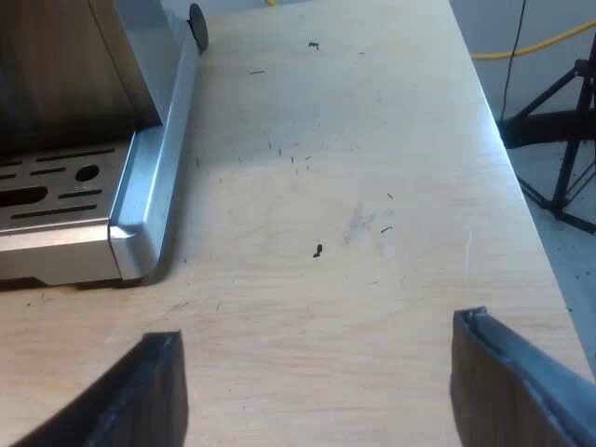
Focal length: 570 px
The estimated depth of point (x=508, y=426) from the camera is 92 mm.
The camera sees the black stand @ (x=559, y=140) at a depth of 1570 mm.
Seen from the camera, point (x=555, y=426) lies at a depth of 77 mm.
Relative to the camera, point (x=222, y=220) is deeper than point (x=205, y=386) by 100 mm.
